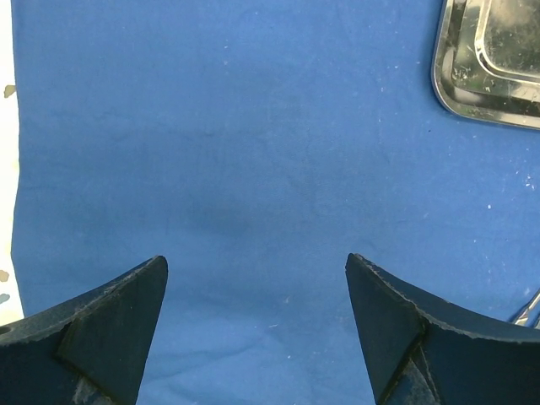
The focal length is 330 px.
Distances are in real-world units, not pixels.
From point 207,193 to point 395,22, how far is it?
0.18 metres

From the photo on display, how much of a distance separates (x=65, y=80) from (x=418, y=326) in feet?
0.79

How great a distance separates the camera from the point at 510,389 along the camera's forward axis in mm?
53

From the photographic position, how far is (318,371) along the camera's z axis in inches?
10.69

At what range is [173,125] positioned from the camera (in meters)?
0.22

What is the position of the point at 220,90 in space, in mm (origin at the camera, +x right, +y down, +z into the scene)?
(-37, -77, 221)

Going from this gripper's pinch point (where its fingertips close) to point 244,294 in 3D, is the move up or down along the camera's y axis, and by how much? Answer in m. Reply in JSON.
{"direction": "down", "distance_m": 0.043}

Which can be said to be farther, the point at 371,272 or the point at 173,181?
the point at 173,181

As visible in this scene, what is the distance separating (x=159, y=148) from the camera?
0.22 m

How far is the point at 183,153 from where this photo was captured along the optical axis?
225mm

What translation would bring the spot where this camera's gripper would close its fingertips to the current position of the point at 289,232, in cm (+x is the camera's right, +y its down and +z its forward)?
(1.9, -0.4, 9.5)

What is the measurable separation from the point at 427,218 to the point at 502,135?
3.41 inches

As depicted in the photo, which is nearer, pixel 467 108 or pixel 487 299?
pixel 467 108

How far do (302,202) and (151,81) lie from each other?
0.13m

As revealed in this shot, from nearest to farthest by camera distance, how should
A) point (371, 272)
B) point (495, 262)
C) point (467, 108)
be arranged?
point (371, 272) → point (467, 108) → point (495, 262)

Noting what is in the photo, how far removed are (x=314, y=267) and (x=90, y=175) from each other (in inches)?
6.75

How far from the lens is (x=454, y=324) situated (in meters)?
0.07

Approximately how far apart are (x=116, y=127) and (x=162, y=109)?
33 millimetres

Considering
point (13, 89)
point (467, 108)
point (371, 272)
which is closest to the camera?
point (371, 272)

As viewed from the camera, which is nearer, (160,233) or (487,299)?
(160,233)

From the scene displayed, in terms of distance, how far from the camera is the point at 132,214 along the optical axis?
22.9 centimetres

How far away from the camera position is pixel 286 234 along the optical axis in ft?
0.80

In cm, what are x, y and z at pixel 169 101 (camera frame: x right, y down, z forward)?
(-7.1, -6.9, 21.8)

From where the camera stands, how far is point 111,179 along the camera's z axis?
0.22 meters

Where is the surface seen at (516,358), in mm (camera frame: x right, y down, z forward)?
(35, 22, 48)

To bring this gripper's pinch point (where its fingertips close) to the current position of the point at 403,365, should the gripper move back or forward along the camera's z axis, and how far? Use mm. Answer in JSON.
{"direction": "back", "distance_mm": 62}

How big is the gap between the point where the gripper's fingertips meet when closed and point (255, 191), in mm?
94
